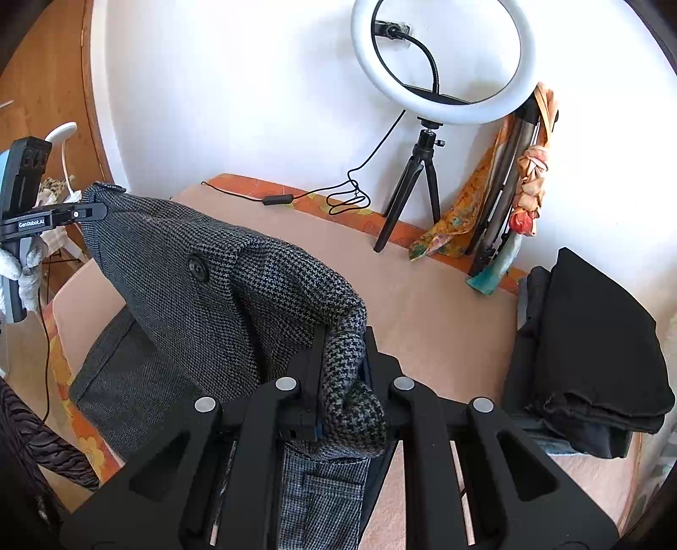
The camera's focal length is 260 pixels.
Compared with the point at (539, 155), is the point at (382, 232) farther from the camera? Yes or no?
yes
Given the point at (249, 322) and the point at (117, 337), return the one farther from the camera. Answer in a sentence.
The more distant is the point at (117, 337).
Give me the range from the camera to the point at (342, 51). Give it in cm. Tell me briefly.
34 cm, roughly.
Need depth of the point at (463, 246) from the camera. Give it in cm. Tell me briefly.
42 cm, roughly.
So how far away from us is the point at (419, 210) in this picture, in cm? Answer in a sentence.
Its depth is about 46 cm.
